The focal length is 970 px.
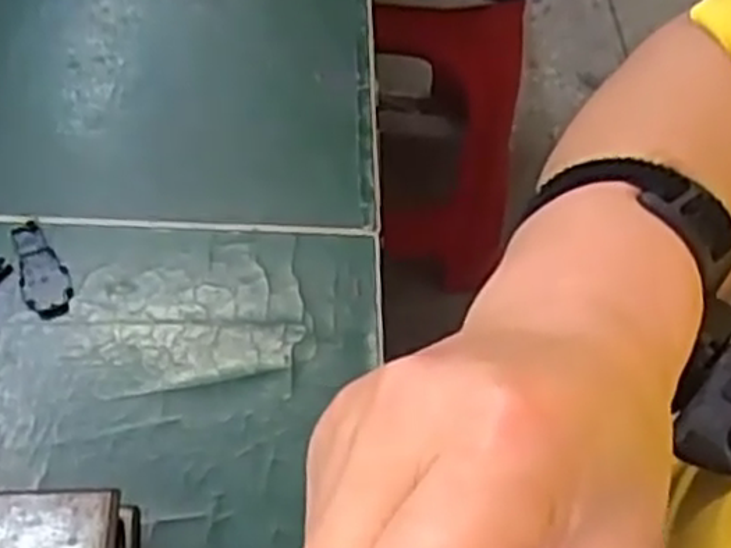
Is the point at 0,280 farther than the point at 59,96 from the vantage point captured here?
No

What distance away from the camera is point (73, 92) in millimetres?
390

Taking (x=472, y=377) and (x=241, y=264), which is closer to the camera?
(x=472, y=377)

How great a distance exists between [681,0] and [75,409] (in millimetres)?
1629

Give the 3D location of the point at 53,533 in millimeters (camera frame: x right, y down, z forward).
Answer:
(-73, 61, 224)

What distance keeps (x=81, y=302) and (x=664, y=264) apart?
0.607ft

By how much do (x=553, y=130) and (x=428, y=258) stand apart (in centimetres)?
40.0

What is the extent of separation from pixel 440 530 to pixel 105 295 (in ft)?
0.596

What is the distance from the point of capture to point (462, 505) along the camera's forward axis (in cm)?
17.6

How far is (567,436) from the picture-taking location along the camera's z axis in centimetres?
18.3

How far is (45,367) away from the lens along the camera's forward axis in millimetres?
304

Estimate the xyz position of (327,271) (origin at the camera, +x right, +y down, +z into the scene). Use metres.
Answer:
(-0.013, -0.001, 0.337)

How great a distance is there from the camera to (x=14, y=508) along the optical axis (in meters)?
0.227

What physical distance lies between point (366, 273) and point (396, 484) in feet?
0.523

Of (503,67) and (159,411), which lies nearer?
(159,411)

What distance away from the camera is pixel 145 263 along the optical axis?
12.89 inches

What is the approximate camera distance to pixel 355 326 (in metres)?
0.325

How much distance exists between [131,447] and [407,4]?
718mm

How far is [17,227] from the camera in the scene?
1.102ft

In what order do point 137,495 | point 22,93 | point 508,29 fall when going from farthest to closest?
point 508,29
point 22,93
point 137,495

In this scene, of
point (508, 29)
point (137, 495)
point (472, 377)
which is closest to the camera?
point (472, 377)

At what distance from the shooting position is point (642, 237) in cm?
26.9

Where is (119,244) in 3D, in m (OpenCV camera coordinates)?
(-0.086, -0.010, 0.334)
